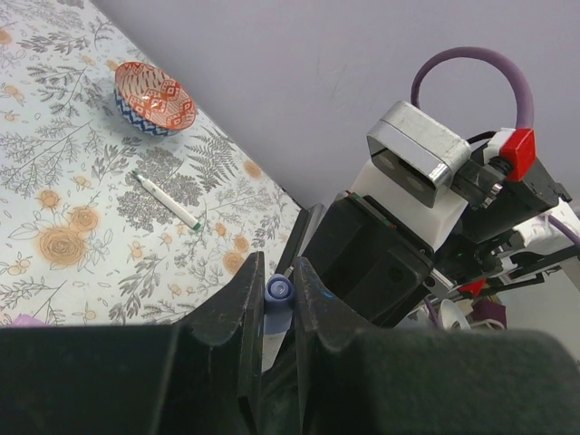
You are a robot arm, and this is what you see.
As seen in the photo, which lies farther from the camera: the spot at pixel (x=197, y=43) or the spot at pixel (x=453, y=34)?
spot at pixel (x=197, y=43)
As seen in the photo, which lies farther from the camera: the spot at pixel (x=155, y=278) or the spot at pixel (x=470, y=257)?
spot at pixel (x=155, y=278)
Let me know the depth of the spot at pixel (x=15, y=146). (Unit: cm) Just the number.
37.7
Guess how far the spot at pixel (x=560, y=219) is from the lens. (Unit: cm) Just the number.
36.3
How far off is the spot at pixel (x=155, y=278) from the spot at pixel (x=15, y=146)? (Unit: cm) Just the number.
20.5
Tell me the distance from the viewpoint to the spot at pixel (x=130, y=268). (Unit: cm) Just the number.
39.7
